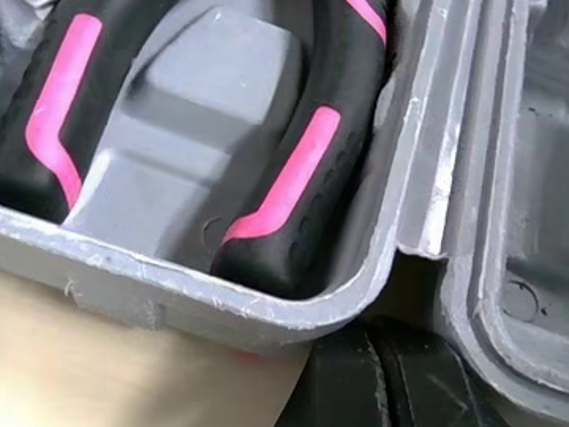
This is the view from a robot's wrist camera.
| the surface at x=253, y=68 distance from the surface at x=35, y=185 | 1.7 inches. |
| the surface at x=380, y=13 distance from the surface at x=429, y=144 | 1.2 inches. |
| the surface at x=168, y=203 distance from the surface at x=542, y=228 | 2.5 inches. |
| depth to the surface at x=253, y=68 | 4.3 inches. |
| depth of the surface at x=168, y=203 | 3.9 inches. |
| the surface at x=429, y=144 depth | 3.7 inches. |
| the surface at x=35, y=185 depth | 3.3 inches. |
